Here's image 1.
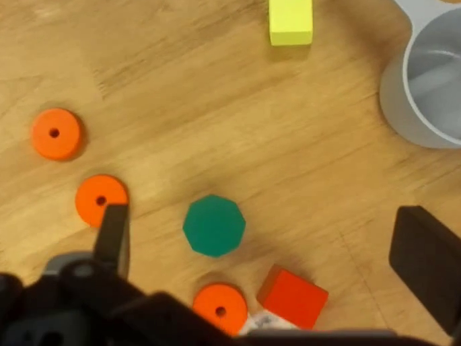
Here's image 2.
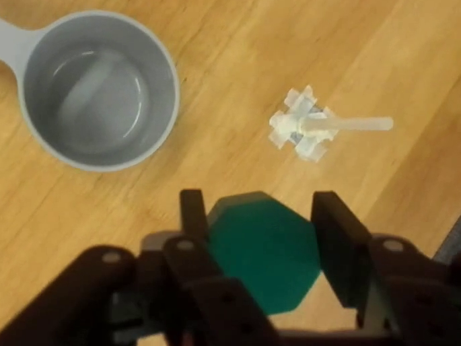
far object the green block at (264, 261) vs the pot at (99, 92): The pot.
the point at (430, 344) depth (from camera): 8.9 centimetres.
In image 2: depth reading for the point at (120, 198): 32.3 centimetres.
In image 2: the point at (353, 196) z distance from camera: 38.1 centimetres.
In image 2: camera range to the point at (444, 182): 40.7 centimetres.
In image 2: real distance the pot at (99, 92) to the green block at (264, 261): 19.8 centimetres.
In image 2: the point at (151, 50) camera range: 28.0 centimetres.
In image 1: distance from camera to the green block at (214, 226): 30.5 centimetres.
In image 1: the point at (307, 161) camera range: 35.4 centimetres.
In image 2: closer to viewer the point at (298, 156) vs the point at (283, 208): The point at (283, 208).
